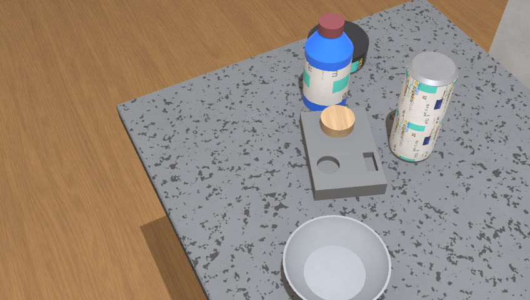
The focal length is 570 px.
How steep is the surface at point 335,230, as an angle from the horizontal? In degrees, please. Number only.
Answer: 50
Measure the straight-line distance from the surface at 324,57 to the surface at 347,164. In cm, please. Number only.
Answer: 13
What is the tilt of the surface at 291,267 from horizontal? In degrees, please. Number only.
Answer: 52
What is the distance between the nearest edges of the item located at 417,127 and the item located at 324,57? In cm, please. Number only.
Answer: 8
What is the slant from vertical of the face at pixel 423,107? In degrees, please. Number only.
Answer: 0
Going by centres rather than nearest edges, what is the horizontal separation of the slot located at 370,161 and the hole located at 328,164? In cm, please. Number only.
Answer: 5
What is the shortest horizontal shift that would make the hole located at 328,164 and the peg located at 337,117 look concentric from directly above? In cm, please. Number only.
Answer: 6
